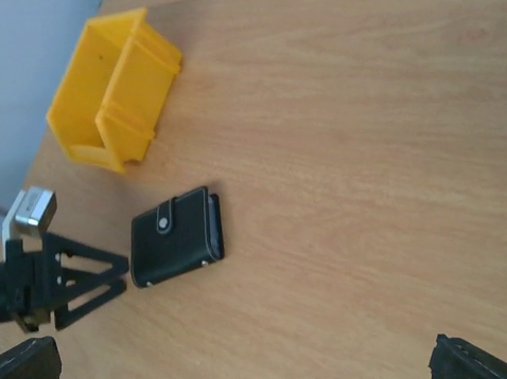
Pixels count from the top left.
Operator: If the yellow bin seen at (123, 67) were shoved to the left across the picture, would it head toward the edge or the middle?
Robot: the edge
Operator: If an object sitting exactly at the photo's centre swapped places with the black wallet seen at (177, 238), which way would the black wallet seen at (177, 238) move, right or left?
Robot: right
